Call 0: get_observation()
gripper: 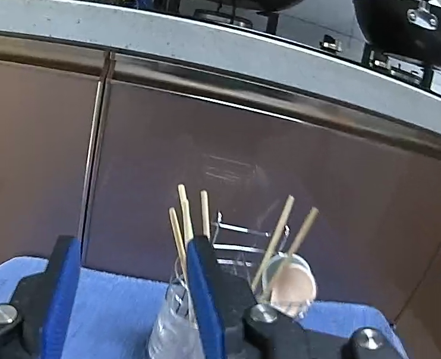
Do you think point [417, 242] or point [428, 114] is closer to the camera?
point [428, 114]
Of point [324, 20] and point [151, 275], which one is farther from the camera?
point [324, 20]
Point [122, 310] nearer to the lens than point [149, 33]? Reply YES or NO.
NO
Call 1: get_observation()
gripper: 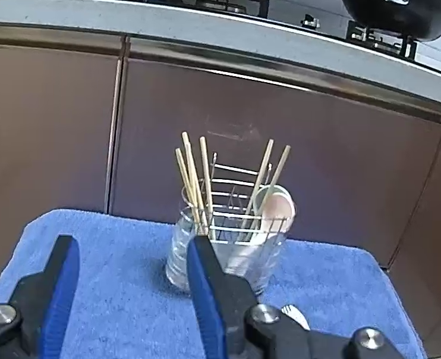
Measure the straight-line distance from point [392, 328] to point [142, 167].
18.4 in
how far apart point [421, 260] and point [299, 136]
16.9 in
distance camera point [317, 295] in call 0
21.4 in
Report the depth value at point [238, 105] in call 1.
20.9 in
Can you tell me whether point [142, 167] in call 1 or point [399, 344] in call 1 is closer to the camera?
point [399, 344] in call 1
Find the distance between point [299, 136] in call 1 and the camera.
22.0 in
